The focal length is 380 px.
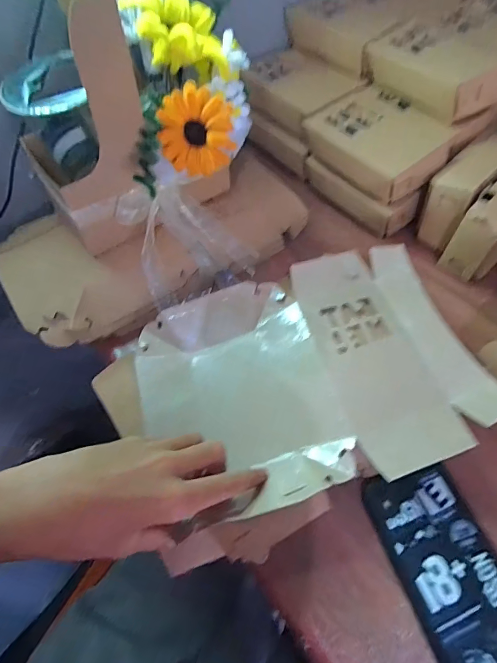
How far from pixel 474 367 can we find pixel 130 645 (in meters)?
0.426

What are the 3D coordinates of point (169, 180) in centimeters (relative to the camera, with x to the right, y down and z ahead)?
(-8.3, -16.3, 39.6)

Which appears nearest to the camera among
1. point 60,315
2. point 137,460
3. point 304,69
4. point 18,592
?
point 137,460

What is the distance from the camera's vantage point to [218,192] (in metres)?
0.451

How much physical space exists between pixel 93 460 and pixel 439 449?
0.249m

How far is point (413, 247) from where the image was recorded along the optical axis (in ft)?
1.482

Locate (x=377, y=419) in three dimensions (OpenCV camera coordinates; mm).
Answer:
(110, 71, 321)

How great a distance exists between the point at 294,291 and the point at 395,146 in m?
0.206

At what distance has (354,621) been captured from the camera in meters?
0.286

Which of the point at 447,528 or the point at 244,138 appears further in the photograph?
the point at 244,138

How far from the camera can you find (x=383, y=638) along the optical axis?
0.281 metres

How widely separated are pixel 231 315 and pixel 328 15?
430 millimetres

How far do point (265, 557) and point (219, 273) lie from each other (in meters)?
0.275

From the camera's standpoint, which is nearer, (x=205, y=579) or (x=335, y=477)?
(x=335, y=477)

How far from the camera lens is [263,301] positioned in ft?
1.270

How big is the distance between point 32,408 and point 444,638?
0.727 metres

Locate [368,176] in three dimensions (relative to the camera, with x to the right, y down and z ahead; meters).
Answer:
(0.138, -0.178, 0.406)

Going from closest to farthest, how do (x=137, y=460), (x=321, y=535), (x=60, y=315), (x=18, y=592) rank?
(x=137, y=460) < (x=321, y=535) < (x=60, y=315) < (x=18, y=592)

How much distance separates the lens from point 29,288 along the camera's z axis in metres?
0.405

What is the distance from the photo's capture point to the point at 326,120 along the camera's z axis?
428 mm

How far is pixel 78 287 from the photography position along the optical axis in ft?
1.315

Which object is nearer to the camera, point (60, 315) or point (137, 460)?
point (137, 460)

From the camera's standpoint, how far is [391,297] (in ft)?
1.236
